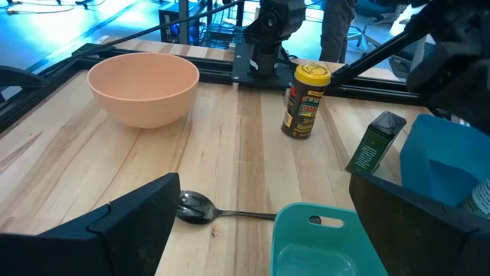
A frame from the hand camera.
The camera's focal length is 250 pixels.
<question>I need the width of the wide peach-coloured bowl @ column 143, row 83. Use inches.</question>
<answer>Around 5.1 inches, I'd say.</answer>
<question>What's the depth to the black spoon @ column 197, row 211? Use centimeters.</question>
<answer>I'd estimate 25.9 centimeters.</answer>
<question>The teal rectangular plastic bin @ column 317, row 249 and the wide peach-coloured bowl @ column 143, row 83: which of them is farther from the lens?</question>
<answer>The wide peach-coloured bowl is farther.</answer>
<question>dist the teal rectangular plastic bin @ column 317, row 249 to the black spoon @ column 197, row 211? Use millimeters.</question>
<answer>Somewhere around 128 millimeters.</answer>
